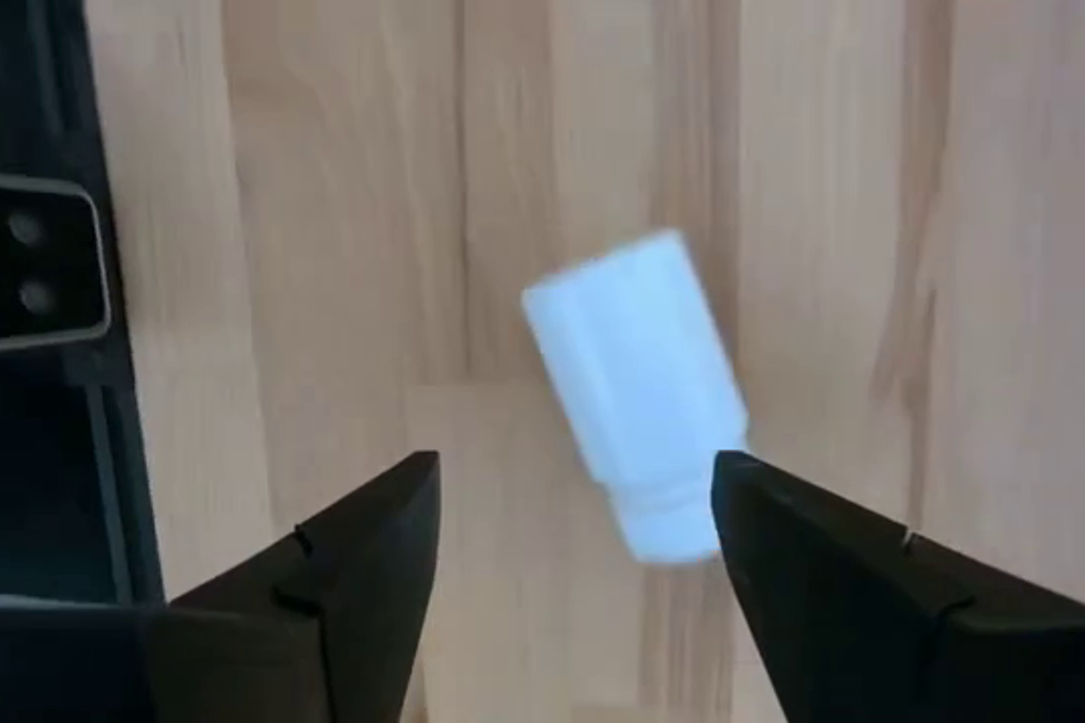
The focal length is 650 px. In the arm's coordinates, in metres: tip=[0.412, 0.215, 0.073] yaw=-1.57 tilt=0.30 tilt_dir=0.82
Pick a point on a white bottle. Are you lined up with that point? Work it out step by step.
White bottle: pixel (617, 312)
Where the gripper would land: (605, 400)
Gap right in the picture ≈ 0.002 m
Gap up in the picture ≈ 0.023 m
Picture right, in the arm's axes = (cos(yaw), sin(yaw)) = (cos(-1.57), sin(-1.57)) = (0.001, -1.000)
Picture up, in the arm's axes = (-sin(yaw), cos(yaw)) = (1.000, 0.001)
Move = gap right · picture right + gap up · picture up = 0.002 · (0.001, -1.000) + 0.023 · (1.000, 0.001) = (0.023, -0.002) m
New position = tip + move = (0.412, 0.215) + (0.023, -0.002) = (0.435, 0.213) m
Length of the move = √(0.023² + (-0.002)²) = 0.023 m
Lined up (within 0.02 m)? 0.023 ≥ 0.02, so no
